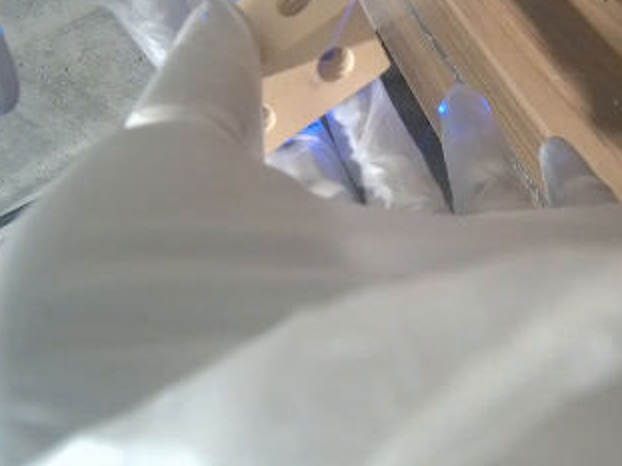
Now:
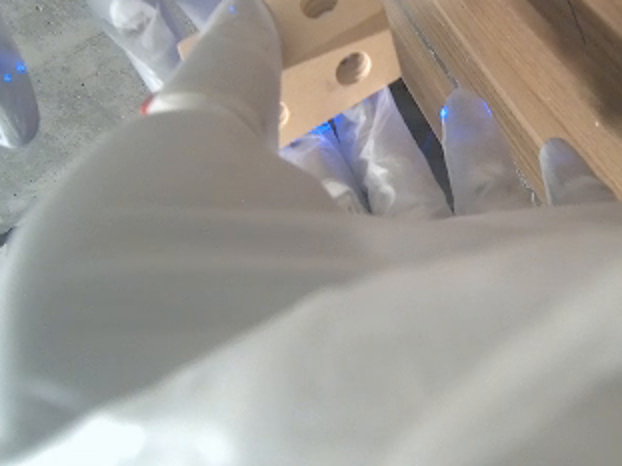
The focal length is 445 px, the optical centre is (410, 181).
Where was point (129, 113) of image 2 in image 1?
[115, 101]
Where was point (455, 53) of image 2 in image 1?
[454, 35]
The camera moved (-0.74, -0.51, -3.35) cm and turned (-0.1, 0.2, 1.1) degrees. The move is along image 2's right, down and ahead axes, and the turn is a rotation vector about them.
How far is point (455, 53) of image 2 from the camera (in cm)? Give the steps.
Match in image 1: (454, 35)
Lens distortion: small, but non-square pixels can throw off triangulation
Estimated depth: about 39.7 cm
